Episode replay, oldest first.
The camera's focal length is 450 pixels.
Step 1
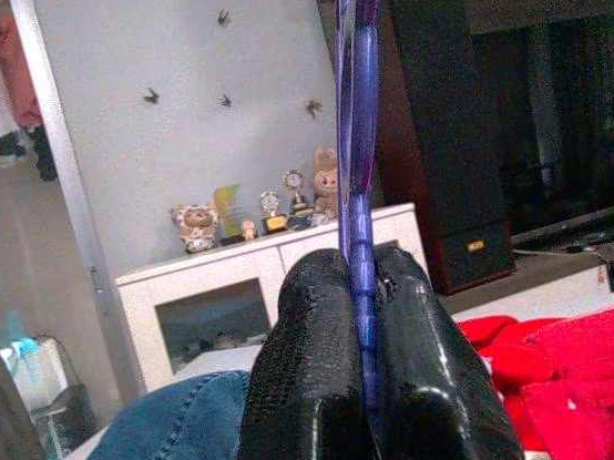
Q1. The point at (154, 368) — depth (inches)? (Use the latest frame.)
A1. Its depth is about 37.8 in.

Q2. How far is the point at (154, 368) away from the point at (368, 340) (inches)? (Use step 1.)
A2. Straight line: 39.0 in.

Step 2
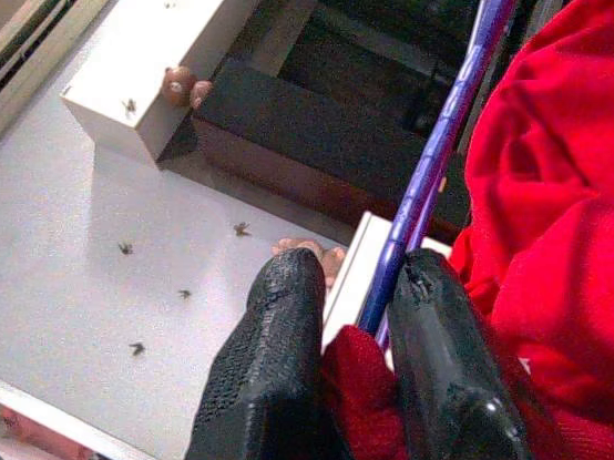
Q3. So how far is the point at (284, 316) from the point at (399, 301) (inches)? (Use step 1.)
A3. 0.7 in

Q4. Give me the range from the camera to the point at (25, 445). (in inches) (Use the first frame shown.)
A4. Depth: 43.1 in.

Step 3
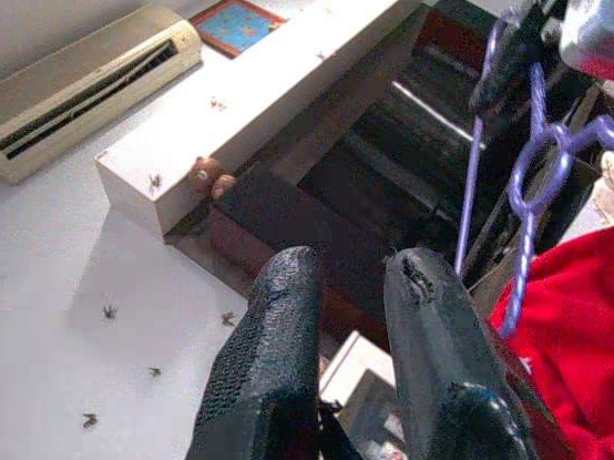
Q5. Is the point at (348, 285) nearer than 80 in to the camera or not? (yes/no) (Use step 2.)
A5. yes

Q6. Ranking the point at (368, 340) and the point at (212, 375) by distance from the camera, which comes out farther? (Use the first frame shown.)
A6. Looks like the point at (212, 375).

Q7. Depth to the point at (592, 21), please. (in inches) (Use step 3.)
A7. Looks like 7.1 in.

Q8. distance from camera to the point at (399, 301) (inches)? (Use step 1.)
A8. Looks like 2.8 in.

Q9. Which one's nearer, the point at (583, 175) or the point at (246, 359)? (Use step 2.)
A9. The point at (246, 359) is closer.

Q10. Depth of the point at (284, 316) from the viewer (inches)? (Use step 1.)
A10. About 2.9 in from the camera.

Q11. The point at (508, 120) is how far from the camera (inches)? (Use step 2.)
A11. It's about 7.2 in away.

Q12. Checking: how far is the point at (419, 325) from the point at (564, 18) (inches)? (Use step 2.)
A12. 7.2 in or so.

